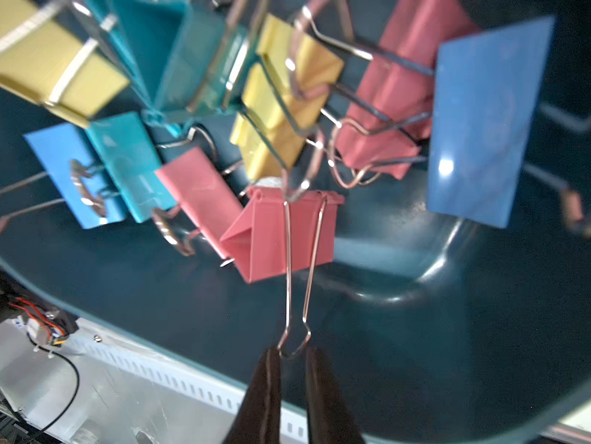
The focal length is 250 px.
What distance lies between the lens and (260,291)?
0.460 ft

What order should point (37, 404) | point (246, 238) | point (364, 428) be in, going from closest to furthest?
point (364, 428)
point (246, 238)
point (37, 404)

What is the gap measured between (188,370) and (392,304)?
22.0cm

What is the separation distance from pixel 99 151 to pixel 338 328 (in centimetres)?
14.7

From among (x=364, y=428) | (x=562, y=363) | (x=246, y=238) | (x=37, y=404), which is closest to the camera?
(x=562, y=363)

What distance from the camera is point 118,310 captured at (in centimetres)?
12.4

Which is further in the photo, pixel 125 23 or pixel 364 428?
pixel 364 428

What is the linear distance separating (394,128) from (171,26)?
0.08m

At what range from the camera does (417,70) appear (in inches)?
3.14

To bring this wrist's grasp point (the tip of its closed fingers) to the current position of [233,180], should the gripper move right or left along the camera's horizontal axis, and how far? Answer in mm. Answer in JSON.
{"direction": "left", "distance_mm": 37}

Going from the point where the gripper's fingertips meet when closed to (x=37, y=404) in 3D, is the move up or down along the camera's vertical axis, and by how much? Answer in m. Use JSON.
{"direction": "down", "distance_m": 0.284}

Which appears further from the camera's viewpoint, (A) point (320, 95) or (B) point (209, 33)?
(A) point (320, 95)

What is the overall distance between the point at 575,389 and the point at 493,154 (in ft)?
0.20

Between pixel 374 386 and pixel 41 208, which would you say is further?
pixel 41 208

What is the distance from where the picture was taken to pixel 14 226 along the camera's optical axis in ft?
0.43

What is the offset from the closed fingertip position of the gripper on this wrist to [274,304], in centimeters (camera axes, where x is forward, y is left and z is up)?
(3.9, 1.3, 0.9)

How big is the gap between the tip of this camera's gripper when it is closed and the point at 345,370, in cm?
2.6

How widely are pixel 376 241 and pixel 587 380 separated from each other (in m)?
0.08

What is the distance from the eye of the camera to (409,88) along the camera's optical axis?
83 millimetres

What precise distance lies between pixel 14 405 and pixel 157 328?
2.558 ft

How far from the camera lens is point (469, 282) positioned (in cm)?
10.7

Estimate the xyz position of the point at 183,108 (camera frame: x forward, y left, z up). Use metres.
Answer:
(0.086, 0.039, 0.037)

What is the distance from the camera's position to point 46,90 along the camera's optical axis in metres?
0.10

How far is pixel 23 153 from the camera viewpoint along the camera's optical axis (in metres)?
0.13

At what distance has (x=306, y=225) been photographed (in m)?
0.11

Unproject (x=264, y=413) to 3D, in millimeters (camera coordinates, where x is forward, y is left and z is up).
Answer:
(64, 8, -46)

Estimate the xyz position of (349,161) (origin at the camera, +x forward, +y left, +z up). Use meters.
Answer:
(0.095, -0.021, 0.022)
